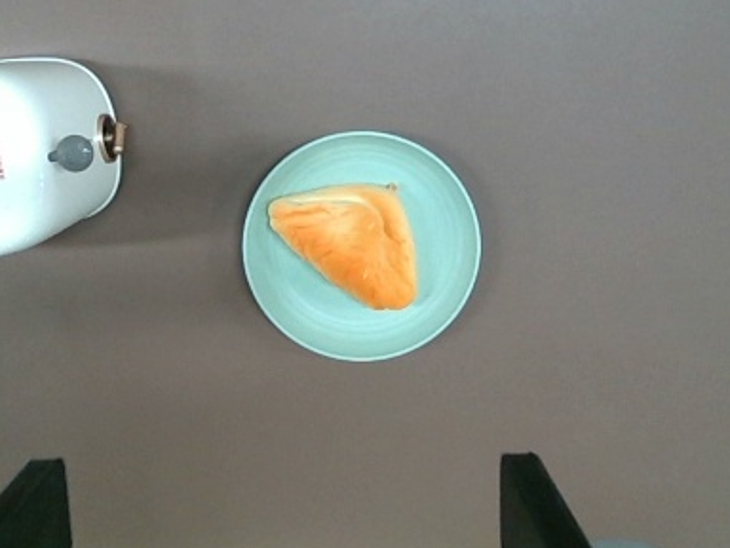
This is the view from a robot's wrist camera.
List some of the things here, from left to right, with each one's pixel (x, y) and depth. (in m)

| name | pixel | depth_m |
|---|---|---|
| light green plate | [288, 290] | 0.643 |
| triangular bread pastry | [360, 238] | 0.603 |

